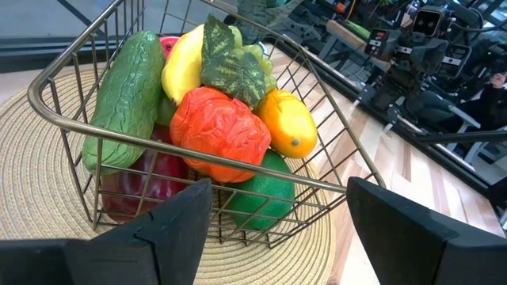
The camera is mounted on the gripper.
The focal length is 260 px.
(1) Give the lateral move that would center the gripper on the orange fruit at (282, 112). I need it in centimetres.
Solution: right: 1.4 centimetres
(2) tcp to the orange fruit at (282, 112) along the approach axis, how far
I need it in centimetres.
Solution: 13.6 centimetres
